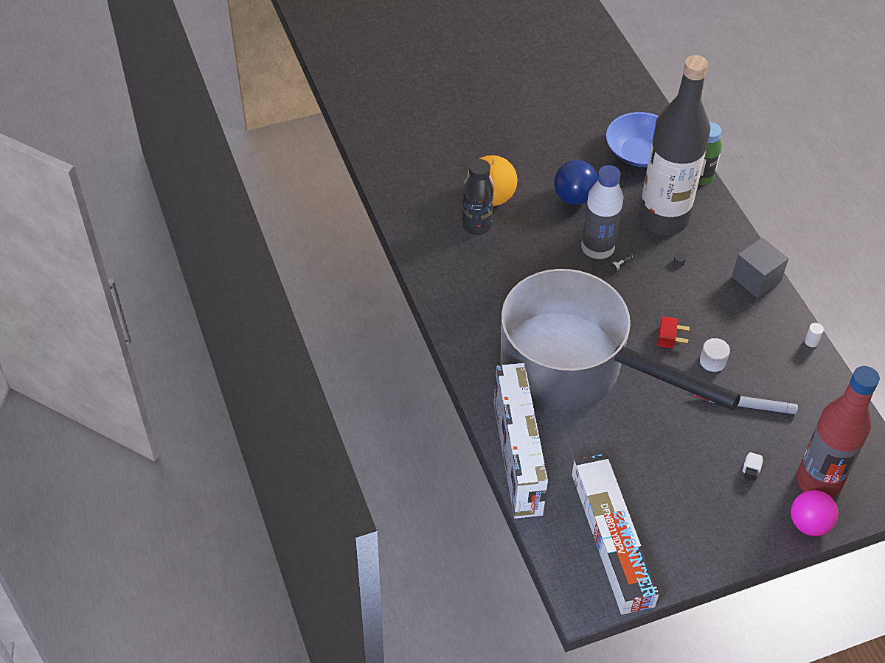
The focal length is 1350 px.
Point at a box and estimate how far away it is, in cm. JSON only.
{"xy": [520, 441], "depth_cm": 167.3}
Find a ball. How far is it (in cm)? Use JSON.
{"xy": [574, 182], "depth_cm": 198.2}
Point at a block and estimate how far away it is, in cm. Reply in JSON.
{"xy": [759, 267], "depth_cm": 189.6}
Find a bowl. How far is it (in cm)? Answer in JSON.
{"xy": [632, 137], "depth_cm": 211.5}
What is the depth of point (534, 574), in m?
1.668
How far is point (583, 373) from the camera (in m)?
1.740
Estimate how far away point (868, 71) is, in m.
3.229
